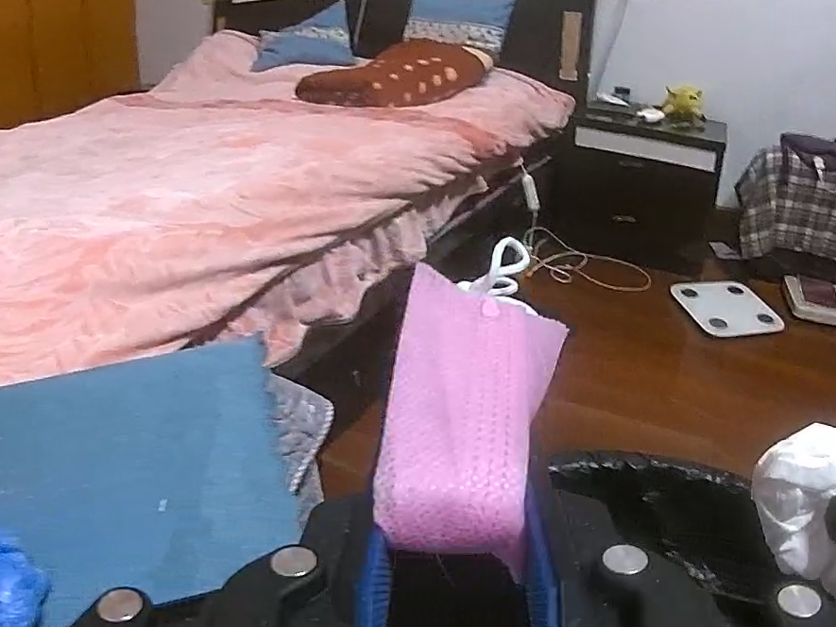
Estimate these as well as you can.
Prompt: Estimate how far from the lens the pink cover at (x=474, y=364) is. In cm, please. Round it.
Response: I'd say 12 centimeters.

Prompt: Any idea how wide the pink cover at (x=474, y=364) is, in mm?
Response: The pink cover at (x=474, y=364): about 28 millimeters.

